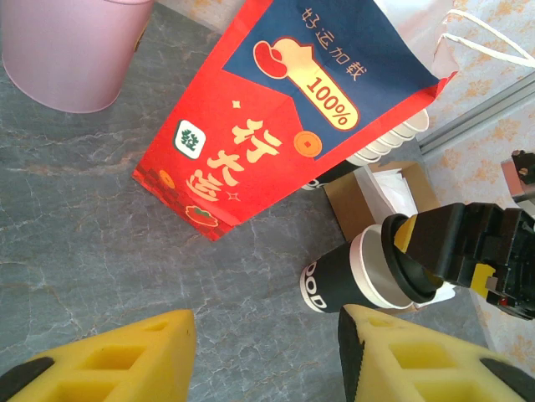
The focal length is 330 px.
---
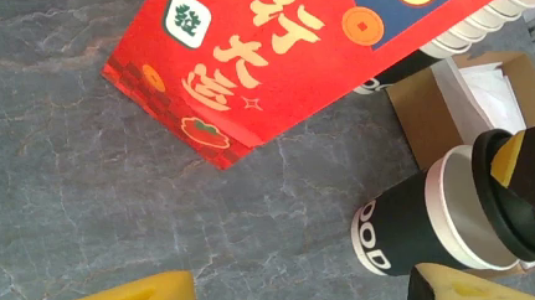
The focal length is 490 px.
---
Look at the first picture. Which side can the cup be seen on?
right
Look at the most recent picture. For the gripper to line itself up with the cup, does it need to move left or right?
right
